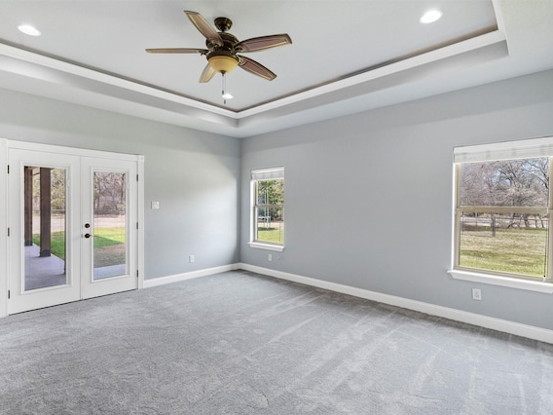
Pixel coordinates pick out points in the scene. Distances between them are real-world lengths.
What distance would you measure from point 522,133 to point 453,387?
262 centimetres

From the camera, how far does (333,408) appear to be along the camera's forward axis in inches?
82.0

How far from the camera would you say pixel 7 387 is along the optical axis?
2210 mm

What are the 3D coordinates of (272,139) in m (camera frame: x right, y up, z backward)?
(-0.09, 1.26, -5.69)

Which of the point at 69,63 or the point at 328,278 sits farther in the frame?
the point at 328,278

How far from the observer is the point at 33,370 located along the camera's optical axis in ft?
7.99

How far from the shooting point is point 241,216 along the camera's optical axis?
6300 mm

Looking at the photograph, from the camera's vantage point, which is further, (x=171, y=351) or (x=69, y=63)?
(x=69, y=63)

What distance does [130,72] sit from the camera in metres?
3.70

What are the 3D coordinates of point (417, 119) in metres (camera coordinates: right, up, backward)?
(1.80, 1.13, -3.97)

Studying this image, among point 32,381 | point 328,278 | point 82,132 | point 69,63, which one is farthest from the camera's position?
point 328,278

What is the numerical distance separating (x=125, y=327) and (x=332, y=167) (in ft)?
11.7

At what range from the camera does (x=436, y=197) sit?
3.82 meters

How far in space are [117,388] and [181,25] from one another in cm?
305

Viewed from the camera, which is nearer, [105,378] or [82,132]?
[105,378]

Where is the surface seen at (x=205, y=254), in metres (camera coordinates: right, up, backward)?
(-1.33, -0.89, -5.69)

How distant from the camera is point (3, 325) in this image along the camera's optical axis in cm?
327

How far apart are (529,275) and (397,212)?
149cm

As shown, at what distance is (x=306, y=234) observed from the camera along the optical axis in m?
5.19

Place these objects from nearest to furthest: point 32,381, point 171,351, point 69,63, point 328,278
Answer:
point 32,381 → point 171,351 → point 69,63 → point 328,278

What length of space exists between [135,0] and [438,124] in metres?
3.46

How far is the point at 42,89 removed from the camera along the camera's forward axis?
354cm

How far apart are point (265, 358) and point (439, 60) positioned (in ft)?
11.4
